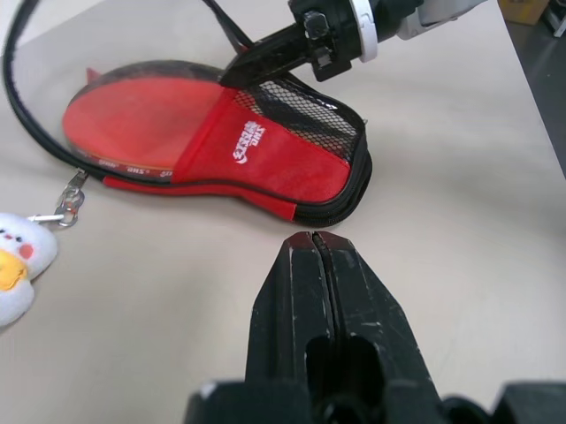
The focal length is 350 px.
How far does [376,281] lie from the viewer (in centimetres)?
7.1

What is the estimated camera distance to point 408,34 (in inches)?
9.81

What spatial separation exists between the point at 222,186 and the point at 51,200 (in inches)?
4.99

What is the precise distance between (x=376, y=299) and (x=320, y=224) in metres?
0.18

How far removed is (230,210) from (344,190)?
0.08m

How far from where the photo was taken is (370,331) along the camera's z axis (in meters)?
0.06

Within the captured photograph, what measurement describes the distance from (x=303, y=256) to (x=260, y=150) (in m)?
0.18

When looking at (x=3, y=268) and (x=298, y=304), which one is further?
(x=3, y=268)

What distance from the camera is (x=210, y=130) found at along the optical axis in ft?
0.85

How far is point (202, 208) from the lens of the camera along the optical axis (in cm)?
26.0

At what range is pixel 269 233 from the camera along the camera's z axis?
249mm

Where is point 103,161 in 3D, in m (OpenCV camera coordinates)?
(-0.137, -0.038, 0.261)

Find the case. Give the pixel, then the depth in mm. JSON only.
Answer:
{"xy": [264, 155], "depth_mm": 247}

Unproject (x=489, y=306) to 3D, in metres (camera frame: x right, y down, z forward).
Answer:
(0.128, 0.060, 0.222)

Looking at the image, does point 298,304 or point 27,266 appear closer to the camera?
point 298,304

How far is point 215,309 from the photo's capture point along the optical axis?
0.21 metres

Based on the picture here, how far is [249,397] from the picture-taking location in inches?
1.99

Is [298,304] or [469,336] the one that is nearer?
[298,304]
